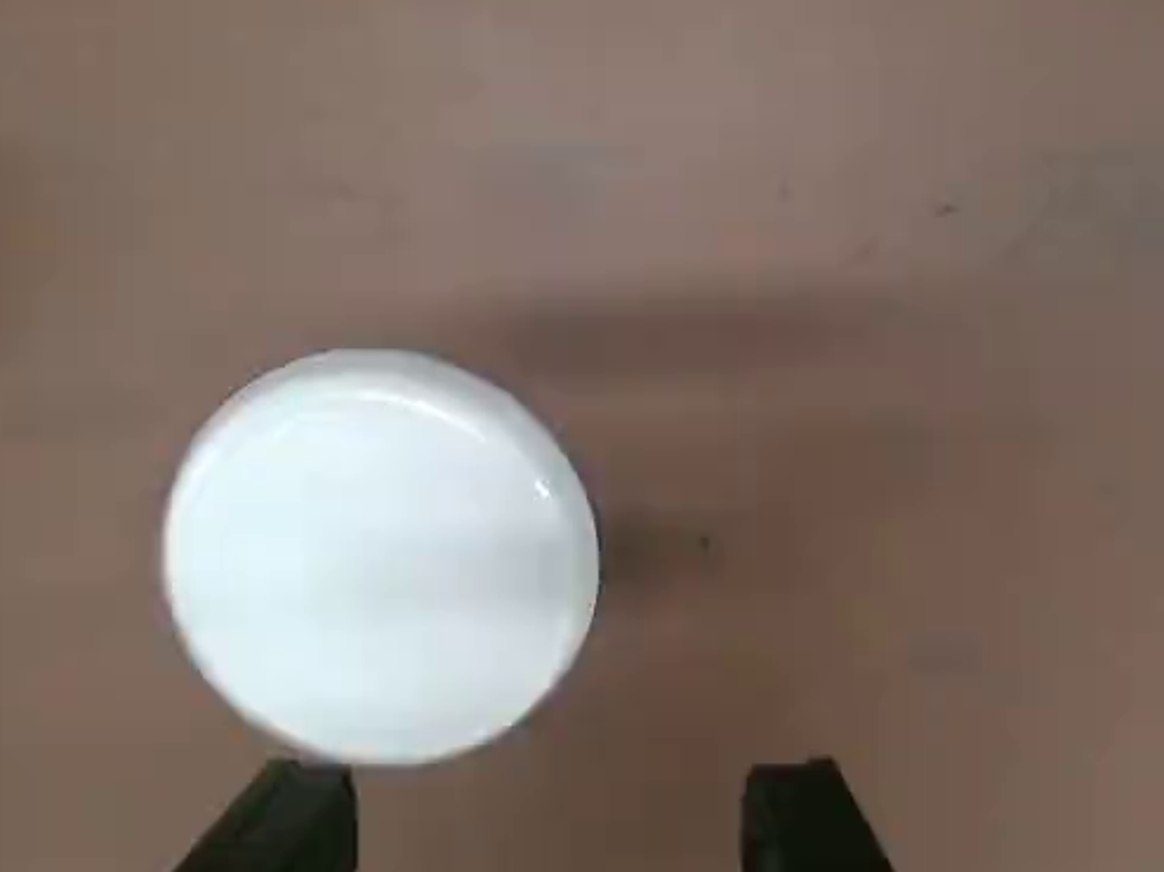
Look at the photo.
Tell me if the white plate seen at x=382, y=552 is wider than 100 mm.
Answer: Yes
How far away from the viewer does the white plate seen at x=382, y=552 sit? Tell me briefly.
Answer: 362 mm, roughly.
